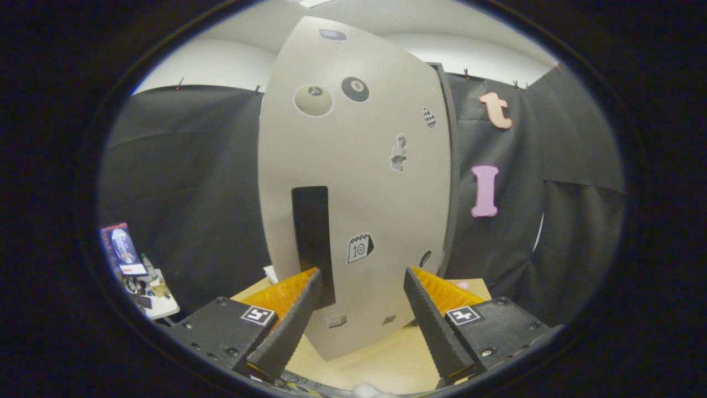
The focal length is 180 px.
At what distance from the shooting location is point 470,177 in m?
0.843

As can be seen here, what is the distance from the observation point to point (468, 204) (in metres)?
0.871

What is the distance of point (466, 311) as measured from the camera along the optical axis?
6.8cm

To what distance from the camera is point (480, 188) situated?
831 mm

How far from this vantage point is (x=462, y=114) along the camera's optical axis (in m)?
0.781

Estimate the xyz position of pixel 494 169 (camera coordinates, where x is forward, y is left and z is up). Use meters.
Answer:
(0.780, -0.754, 0.231)

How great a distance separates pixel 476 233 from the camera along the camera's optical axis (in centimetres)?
87.3

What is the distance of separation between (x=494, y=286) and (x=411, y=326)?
821mm

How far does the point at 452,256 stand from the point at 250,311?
3.625 ft

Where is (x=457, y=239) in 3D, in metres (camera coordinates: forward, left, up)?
(0.920, -0.569, -0.217)

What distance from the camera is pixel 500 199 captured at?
31.15 inches

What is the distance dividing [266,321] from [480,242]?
1.125 m

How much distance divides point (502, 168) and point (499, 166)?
29mm

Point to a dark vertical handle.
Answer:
[312, 237]

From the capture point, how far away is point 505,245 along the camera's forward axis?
2.636ft
